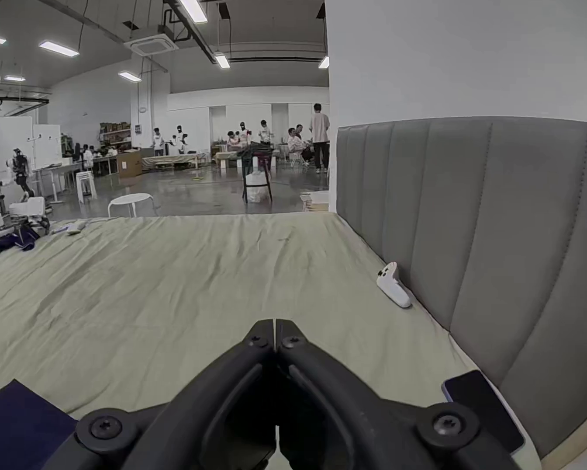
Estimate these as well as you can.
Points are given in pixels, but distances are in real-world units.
| range pixel (368, 238) to pixel (191, 245) | 57 cm |
| Euclidean distance pixel (366, 184) to pixel (438, 203) | 35 cm |
| sensor-to-pixel (373, 304) distance | 50 cm |
| viewer distance to pixel (191, 245) | 77 cm |
